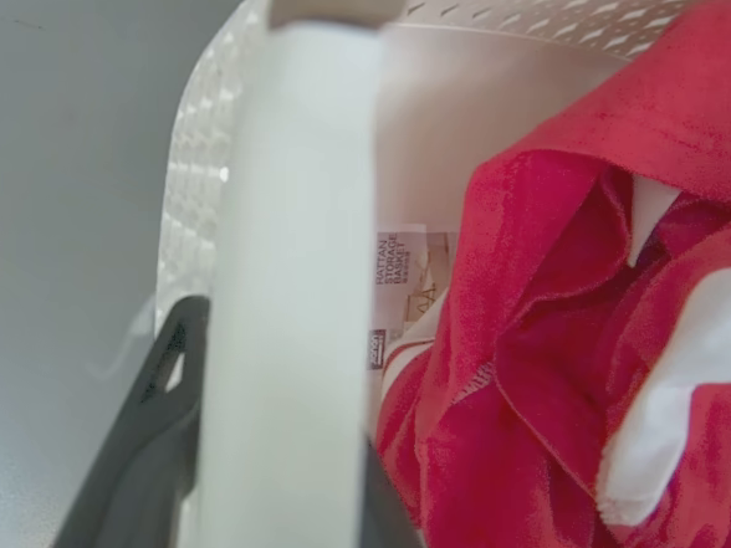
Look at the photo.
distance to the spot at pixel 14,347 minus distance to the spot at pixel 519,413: 5.6 centimetres
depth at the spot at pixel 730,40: 17.7 centimetres
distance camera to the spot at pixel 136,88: 24.1 centimetres
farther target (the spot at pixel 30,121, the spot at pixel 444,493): the spot at pixel 30,121
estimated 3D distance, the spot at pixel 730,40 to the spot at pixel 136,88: 19.6 centimetres
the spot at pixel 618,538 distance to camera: 17.4 centimetres
